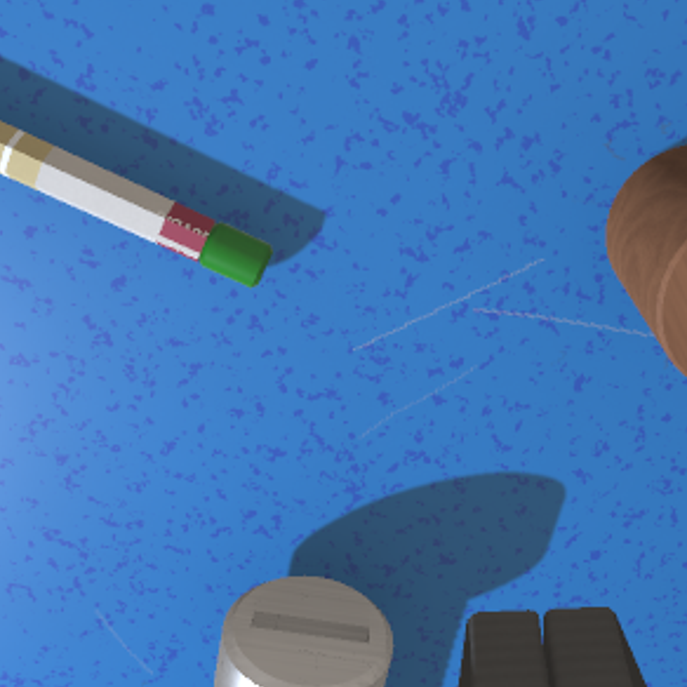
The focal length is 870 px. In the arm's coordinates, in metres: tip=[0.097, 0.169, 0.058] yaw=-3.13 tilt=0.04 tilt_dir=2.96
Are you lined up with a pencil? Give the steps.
Pencil: pixel (62, 175)
Where the gripper would land: (497, 431)
Offset right in the picture ~ -0.078 m
Offset up in the picture ~ 0.064 m
Picture right, in the arm's axes = (cos(yaw), sin(yaw)) = (cos(-3.13), sin(-3.13)) = (-1.000, -0.012)
Picture up, in the arm's axes = (-sin(yaw), cos(yaw)) = (0.012, -1.000)
Move = offset right * picture right + offset up * picture up = -0.078 * (-1.000, -0.012) + 0.064 * (0.012, -1.000) = (0.079, -0.063) m
New position = tip + move = (0.097, 0.169) + (0.079, -0.063) = (0.176, 0.106) m
Distance to move = sqrt(0.079**2 + (-0.063)**2) = 0.101 m
Lined up (within 0.02 m)? 0.101 >= 0.02, so no
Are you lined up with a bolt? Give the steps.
Bolt: pixel (297, 683)
Where the gripper would land: (497, 431)
Offset right in the picture ~ -0.045 m
Offset up in the picture ~ -0.035 m
Picture right, in the arm's axes = (cos(yaw), sin(yaw)) = (cos(-3.13), sin(-3.13)) = (-1.000, -0.012)
Picture up, in the arm's axes = (-sin(yaw), cos(yaw)) = (0.012, -1.000)
Move = offset right * picture right + offset up * picture up = -0.045 * (-1.000, -0.012) + (-0.035) * (0.012, -1.000) = (0.045, 0.036) m
New position = tip + move = (0.097, 0.169) + (0.045, 0.036) = (0.142, 0.205) m
Distance to move = sqrt(0.045**2 + 0.036**2) = 0.058 m
Lined up (within 0.02 m)? 0.058 >= 0.02, so no
